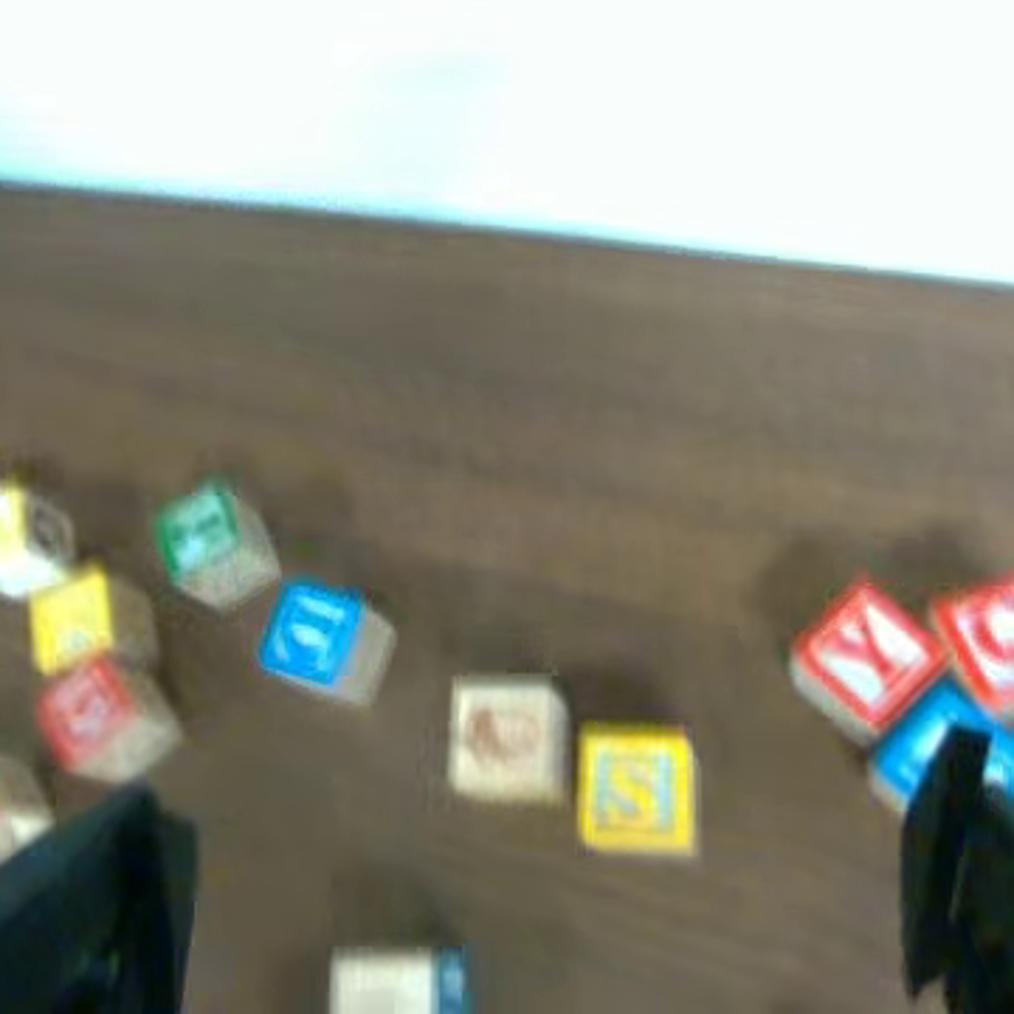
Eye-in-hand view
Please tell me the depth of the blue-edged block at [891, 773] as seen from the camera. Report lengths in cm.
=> Around 24.5 cm.
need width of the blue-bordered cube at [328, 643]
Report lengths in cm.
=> 4.2 cm, roughly.
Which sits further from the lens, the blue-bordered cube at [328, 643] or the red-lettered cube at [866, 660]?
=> That's the blue-bordered cube.
